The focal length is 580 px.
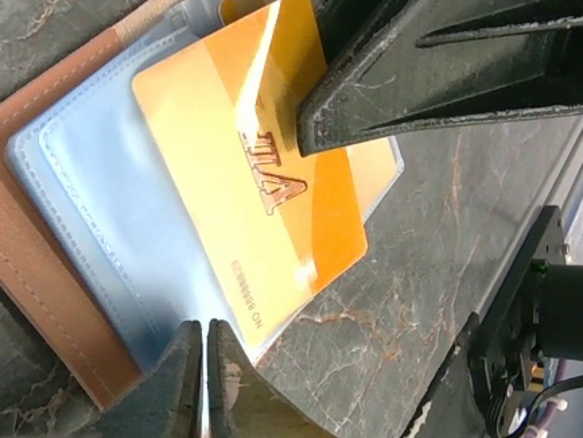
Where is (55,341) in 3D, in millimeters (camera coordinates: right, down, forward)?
(-51, 27, 120)

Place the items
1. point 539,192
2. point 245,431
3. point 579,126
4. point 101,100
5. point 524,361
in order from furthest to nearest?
point 579,126, point 539,192, point 524,361, point 101,100, point 245,431

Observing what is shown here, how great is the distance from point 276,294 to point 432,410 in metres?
0.161

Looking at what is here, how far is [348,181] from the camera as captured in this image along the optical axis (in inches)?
7.21

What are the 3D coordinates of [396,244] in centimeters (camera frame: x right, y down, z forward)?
(4.5, 1.2, 26.6)

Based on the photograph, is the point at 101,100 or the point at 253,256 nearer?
the point at 101,100

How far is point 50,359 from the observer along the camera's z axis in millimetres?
121

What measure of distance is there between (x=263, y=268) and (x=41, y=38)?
83 millimetres

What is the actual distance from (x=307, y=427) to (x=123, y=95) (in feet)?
0.278

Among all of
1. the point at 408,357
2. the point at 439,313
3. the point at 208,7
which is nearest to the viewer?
the point at 208,7

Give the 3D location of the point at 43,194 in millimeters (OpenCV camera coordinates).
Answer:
(-50, -5, 112)

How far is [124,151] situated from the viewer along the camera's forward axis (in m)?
0.129

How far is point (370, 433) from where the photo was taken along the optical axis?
244mm

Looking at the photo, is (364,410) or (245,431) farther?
(364,410)

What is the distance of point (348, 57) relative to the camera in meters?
0.149

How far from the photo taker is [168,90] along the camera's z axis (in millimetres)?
137

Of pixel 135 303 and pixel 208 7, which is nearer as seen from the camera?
pixel 135 303

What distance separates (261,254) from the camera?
0.545ft

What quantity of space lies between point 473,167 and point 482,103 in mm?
189

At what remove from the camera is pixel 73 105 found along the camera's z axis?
0.119m

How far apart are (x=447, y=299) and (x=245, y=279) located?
0.592ft

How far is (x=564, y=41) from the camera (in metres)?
0.169

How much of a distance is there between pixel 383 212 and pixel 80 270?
0.160m
